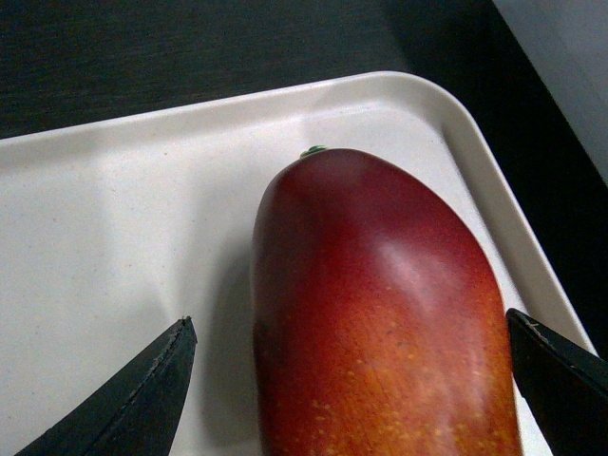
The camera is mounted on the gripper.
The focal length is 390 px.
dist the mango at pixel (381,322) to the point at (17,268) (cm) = 12.5
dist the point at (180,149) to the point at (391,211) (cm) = 9.7
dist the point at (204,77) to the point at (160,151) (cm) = 4.0
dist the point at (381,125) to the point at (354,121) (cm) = 1.1
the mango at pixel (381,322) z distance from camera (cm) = 7.1
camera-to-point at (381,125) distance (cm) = 15.7
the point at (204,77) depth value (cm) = 16.0
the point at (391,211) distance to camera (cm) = 8.3
